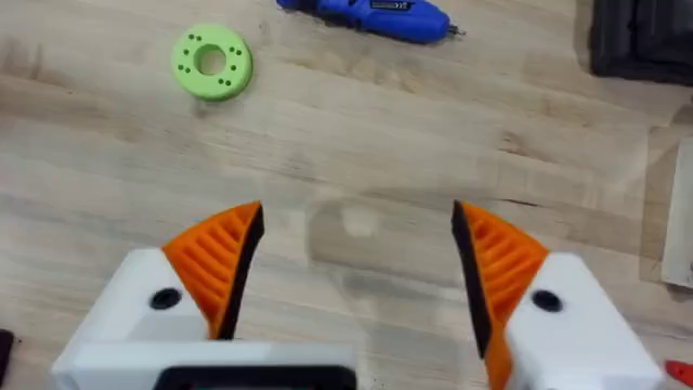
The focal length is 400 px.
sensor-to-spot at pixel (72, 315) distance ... 46.5 cm
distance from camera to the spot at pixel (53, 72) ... 47.2 cm
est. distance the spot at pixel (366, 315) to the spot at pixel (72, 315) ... 34.7 cm
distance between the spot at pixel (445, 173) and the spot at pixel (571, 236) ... 17.8 cm
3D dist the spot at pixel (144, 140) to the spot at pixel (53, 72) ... 13.4 cm
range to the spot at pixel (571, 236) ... 49.9 cm
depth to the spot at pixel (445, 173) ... 49.4 cm
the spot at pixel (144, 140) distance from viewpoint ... 47.5 cm
